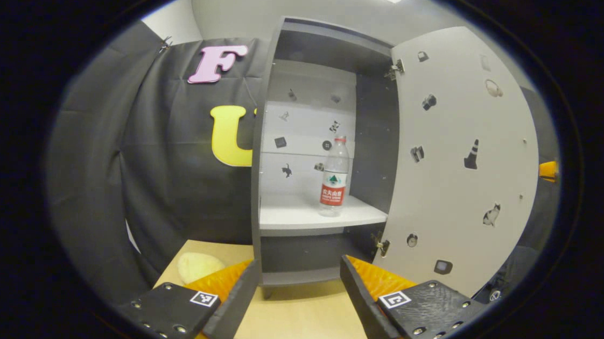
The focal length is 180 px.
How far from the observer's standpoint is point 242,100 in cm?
71.0

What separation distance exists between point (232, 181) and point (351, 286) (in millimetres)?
708

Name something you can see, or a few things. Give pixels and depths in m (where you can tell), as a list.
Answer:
- cabinet (280, 142): 0.619 m
- table (302, 330)
- door (458, 158)
- bottle (334, 177): 0.423 m
- white shelf (291, 214): 0.432 m

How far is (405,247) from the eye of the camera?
0.334 m

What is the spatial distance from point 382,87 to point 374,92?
1.91 inches

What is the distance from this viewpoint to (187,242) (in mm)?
659

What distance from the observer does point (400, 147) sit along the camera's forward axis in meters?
0.407

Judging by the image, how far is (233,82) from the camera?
689 millimetres

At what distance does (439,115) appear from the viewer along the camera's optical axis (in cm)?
26.6

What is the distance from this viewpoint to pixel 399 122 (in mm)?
408

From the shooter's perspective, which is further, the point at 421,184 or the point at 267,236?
the point at 267,236

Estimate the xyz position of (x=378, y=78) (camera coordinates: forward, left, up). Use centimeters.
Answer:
(48.0, -26.8, 36.6)

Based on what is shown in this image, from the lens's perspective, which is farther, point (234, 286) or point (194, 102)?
point (194, 102)

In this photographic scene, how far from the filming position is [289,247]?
562 millimetres

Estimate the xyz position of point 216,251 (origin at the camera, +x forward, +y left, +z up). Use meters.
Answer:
(0.651, 0.407, -0.433)

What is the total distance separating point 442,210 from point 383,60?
1.779 ft

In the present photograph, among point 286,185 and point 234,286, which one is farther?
point 286,185

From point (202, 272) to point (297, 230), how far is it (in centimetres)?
41.2
